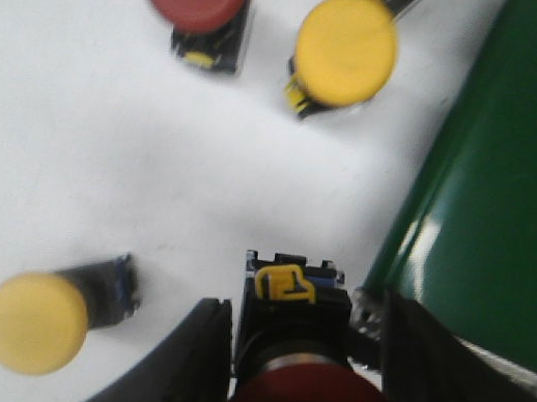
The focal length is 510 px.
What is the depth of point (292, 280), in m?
0.129
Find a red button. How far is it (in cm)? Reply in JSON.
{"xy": [198, 11], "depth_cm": 18.4}
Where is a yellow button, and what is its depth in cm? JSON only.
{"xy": [34, 316], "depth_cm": 18.8}
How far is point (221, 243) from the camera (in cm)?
26.6
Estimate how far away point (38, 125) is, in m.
0.257
